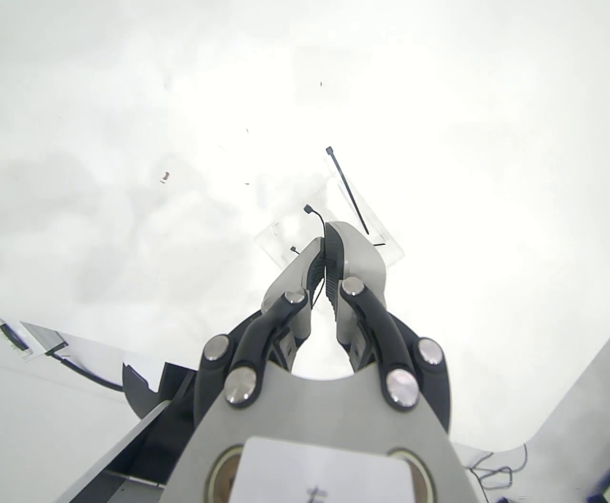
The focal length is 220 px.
Quick one: depth of the point at (125, 227)?
8.5 in
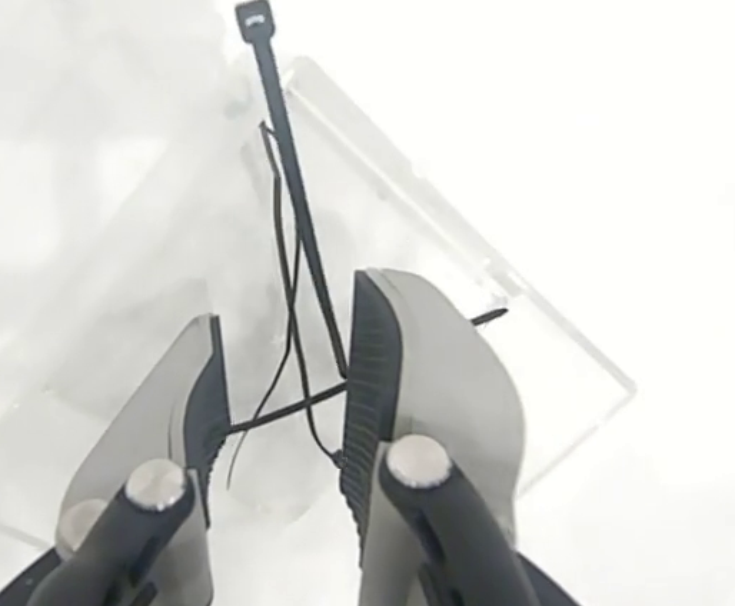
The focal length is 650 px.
Quick one: depth of the point at (429, 422)?
3.7 in
